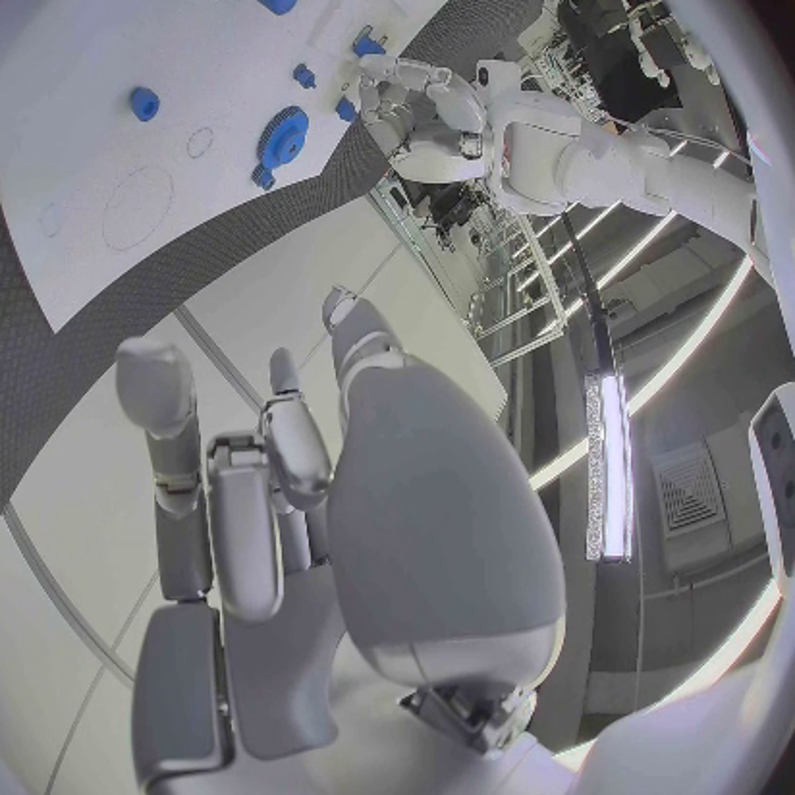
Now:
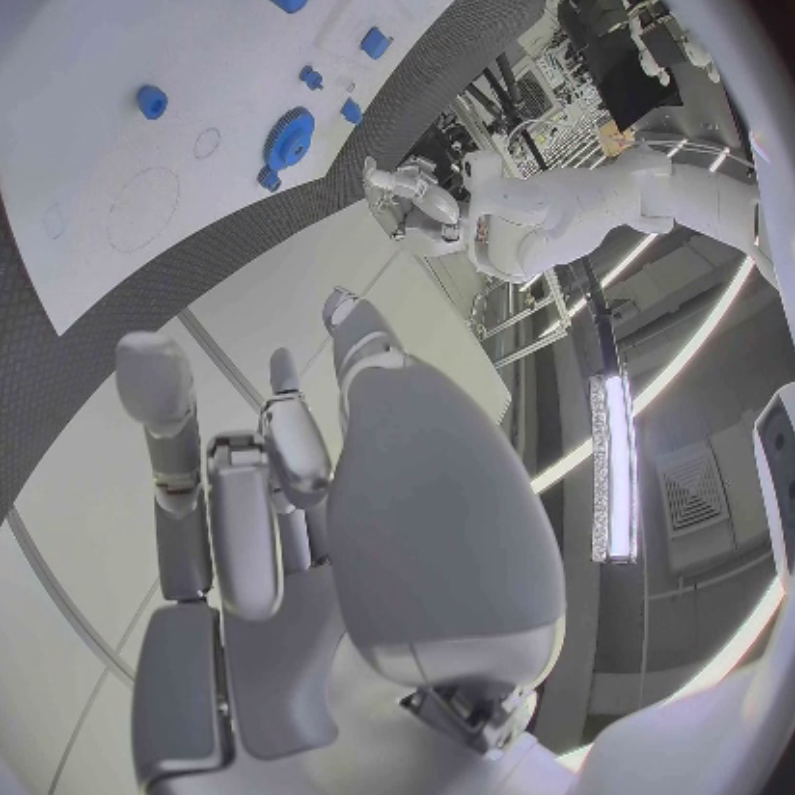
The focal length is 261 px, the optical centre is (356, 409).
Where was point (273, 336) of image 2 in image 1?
[271, 334]
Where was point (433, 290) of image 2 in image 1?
[429, 288]
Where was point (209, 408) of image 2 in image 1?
[208, 407]
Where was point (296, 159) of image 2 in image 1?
[290, 157]
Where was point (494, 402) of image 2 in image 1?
[492, 401]
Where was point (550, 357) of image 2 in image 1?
[547, 357]
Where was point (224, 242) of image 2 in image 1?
[219, 239]
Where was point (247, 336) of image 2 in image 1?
[244, 334]
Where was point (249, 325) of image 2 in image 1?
[246, 322]
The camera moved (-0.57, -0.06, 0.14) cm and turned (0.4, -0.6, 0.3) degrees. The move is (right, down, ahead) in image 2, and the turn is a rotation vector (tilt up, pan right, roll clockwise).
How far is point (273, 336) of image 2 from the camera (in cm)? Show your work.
Match in image 1: (271, 334)
Lens distortion: too large to triangulate
Estimated depth ≈ 92.4 cm
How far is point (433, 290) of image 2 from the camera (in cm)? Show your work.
Match in image 1: (429, 288)
Lens distortion: too large to triangulate
Estimated depth ≈ 131.9 cm
